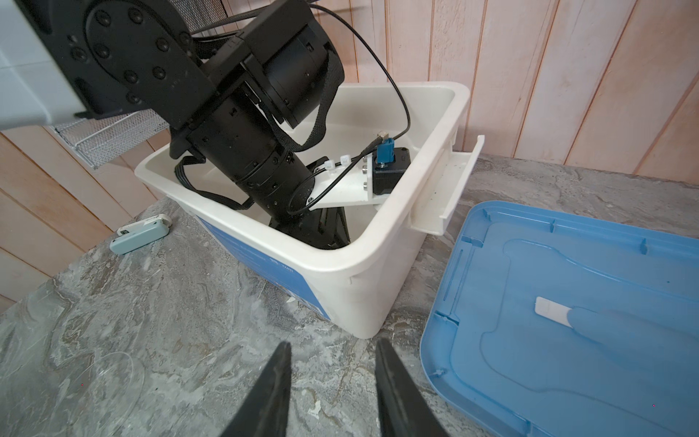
side shift to align with the blue lid at x=598, y=372 (centimeters): right by 22.3
claw alignment to the white bin at x=328, y=270 (centimeters): left by 0.0; up by 0.3
TCP vertical move in camera frame for the blue lid at x=598, y=372: down
